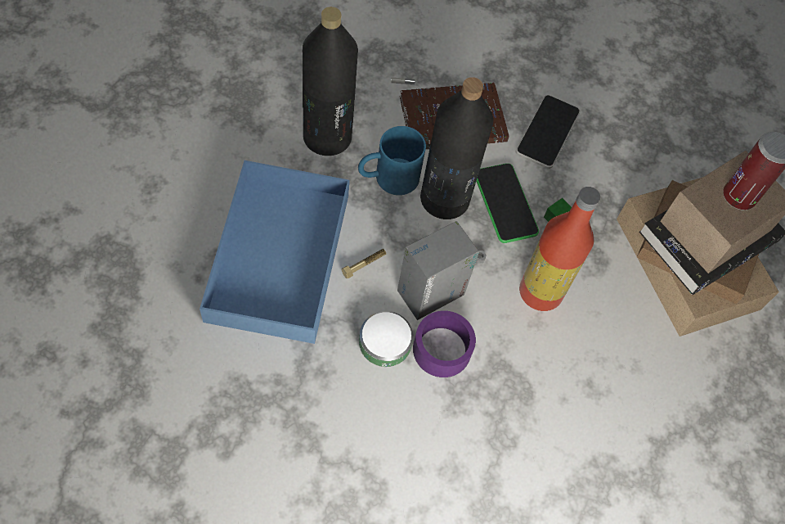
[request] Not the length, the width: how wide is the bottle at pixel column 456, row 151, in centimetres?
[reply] 8 centimetres
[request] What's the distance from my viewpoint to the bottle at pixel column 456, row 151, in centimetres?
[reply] 142 centimetres
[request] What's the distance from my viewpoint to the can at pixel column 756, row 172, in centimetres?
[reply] 131 centimetres
